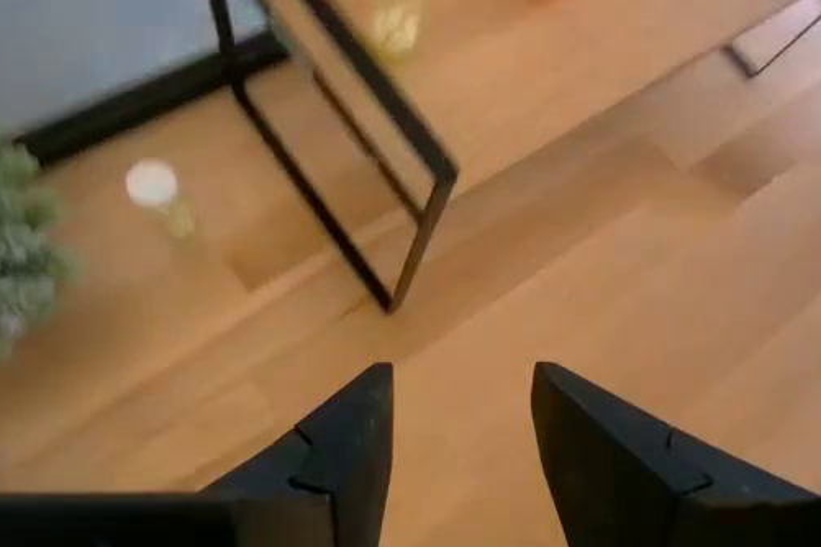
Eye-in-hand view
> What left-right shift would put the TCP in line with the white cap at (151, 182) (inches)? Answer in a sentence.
The left-right offset of the white cap at (151, 182) with respect to the end effector is 6.2 inches left.
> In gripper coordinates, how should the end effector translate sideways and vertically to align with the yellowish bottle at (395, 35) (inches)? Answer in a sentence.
Aligning the claw with the yellowish bottle at (395, 35) in the gripper's own frame takes 0.7 inches left and 3.4 inches up.
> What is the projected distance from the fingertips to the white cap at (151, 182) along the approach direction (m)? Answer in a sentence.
Along the gripper's pointing direction, the white cap at (151, 182) lies ahead of the fingertips by 0.209 metres.
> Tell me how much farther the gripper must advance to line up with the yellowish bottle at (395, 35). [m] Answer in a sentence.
The approach-axis offset between the TCP and the yellowish bottle at (395, 35) is 0.168 metres.
